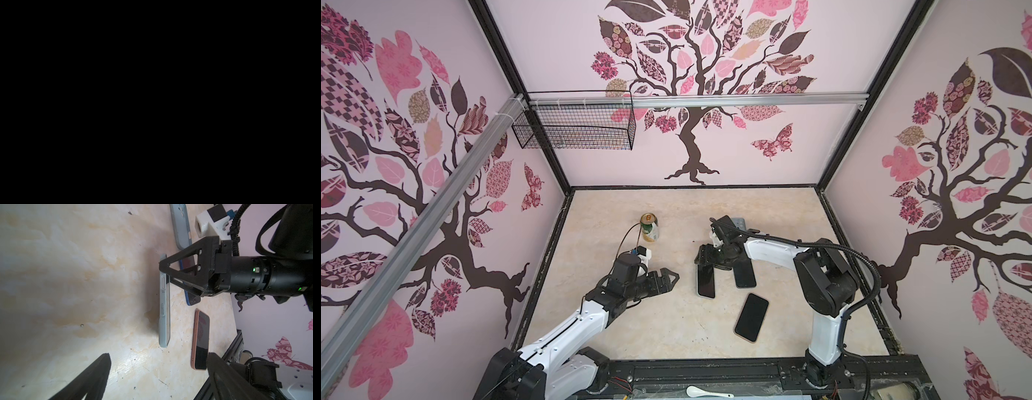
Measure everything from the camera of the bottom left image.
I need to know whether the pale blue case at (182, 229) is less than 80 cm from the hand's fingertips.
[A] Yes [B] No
[A]
